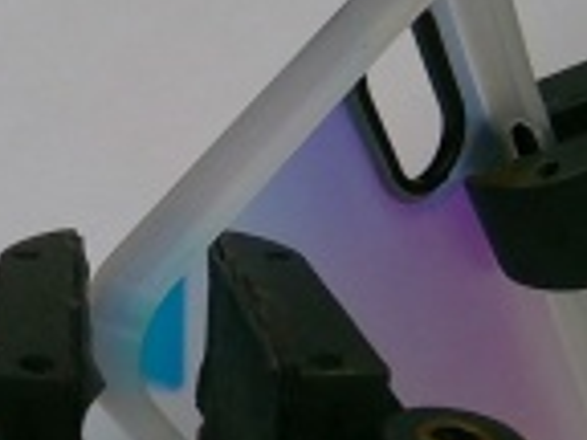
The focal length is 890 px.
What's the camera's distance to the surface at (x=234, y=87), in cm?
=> Approximately 34.4 cm
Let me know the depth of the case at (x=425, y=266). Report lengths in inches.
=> Approximately 5.6 in
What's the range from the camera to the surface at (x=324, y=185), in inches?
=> Approximately 4.5 in
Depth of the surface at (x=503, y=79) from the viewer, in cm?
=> Approximately 13.2 cm
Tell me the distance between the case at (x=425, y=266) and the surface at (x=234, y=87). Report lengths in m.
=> Approximately 0.214 m
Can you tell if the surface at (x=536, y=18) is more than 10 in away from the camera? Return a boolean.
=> True
